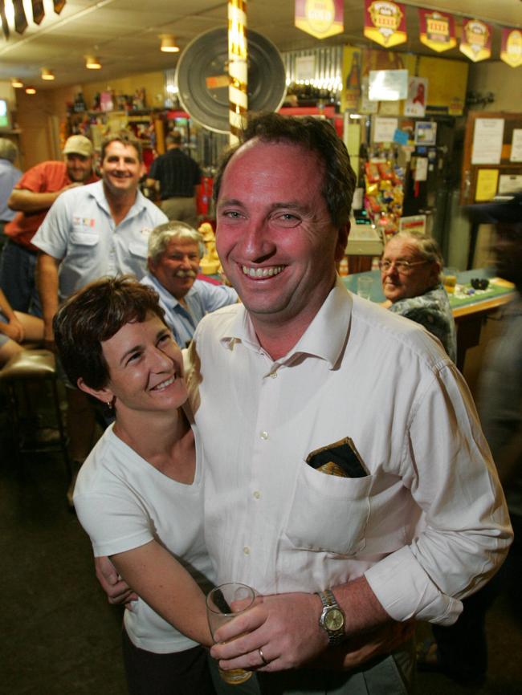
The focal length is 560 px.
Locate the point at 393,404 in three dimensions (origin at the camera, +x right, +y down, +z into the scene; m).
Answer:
(0.26, 0.11, 1.08)

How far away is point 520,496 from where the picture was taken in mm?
1991

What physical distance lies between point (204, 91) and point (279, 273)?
2671mm

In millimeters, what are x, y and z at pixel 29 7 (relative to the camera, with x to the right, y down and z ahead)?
(-2037, -2990, 4957)

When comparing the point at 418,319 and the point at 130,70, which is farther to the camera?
the point at 130,70

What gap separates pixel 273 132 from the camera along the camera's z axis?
3.85 ft

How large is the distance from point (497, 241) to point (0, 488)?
10.7ft

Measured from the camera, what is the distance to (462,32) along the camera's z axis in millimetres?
5715

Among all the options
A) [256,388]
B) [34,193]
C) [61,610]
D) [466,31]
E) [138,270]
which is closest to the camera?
[256,388]

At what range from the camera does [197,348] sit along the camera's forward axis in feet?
4.83

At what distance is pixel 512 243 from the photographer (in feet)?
6.82

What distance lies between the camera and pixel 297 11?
407 cm

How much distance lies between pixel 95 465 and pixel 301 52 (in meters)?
7.88

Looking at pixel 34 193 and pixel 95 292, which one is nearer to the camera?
pixel 95 292

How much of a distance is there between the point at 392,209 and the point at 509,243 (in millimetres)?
5949

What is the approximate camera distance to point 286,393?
1179 mm

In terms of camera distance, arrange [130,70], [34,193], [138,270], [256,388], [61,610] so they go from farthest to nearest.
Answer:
1. [130,70]
2. [34,193]
3. [138,270]
4. [61,610]
5. [256,388]

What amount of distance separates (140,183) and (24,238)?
5169 millimetres

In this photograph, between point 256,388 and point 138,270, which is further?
point 138,270

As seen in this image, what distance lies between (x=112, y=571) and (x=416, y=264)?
2336 mm

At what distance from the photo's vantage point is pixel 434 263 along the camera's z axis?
3.13 metres

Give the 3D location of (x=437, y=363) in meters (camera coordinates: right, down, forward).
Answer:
(0.34, 0.03, 1.09)

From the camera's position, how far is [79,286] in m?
3.44
